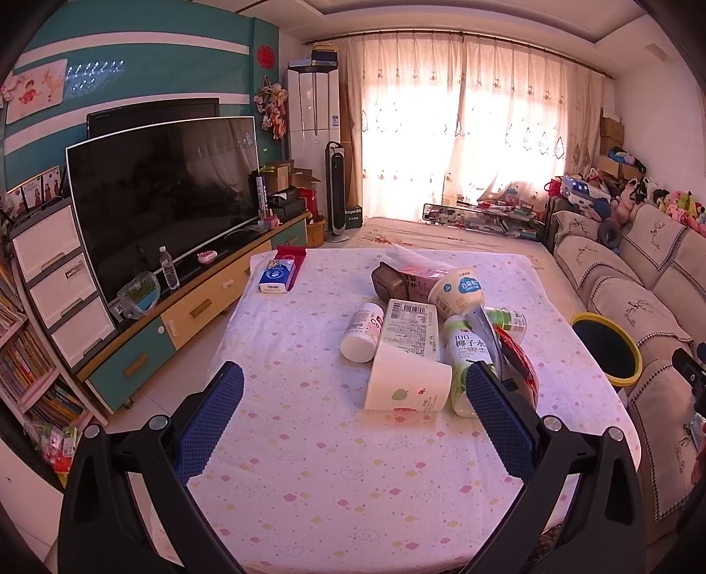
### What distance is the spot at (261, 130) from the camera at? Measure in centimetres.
around 204.1 centimetres

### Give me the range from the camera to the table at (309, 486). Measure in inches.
around 8.3 inches

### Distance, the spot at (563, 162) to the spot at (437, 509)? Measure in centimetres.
around 322.0 centimetres

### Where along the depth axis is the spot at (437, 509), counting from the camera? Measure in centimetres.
around 18.3 centimetres

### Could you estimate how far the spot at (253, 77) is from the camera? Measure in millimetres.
around 1737 millimetres

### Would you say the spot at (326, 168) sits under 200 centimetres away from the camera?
no

